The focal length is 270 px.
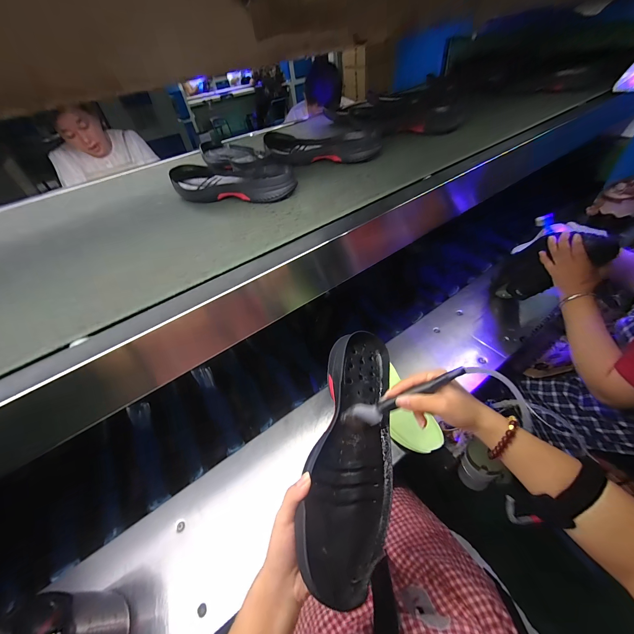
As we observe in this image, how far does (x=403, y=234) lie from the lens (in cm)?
95.0

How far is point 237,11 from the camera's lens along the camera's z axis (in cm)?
15.3

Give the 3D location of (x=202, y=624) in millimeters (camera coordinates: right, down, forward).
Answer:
(-189, 510, 455)

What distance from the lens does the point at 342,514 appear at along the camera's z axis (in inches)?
12.53

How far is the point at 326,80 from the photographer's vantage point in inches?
47.70

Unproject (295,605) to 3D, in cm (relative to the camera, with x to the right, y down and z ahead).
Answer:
(-2.1, 29.0, 27.6)

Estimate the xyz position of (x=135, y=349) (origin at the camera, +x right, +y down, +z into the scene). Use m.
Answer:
(-0.412, 0.074, 0.623)

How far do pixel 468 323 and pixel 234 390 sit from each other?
0.728m

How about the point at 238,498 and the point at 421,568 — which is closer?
the point at 421,568

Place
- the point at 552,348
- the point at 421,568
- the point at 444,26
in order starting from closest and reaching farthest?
1. the point at 421,568
2. the point at 552,348
3. the point at 444,26

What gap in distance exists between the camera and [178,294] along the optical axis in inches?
15.40

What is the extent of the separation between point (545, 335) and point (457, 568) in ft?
2.514

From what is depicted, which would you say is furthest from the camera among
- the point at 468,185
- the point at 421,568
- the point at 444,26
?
the point at 444,26

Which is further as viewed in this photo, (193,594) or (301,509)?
(193,594)

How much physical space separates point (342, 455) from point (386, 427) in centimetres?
7.9

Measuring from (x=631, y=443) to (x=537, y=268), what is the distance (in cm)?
43.8

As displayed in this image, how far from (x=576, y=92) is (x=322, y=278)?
1.056 m

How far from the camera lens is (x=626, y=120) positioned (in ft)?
3.250

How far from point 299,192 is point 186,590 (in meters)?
0.786

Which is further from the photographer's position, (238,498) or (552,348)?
(552,348)

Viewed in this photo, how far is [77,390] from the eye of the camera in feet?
1.983

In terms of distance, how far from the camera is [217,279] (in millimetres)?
409

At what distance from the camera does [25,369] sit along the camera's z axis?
1.052 feet
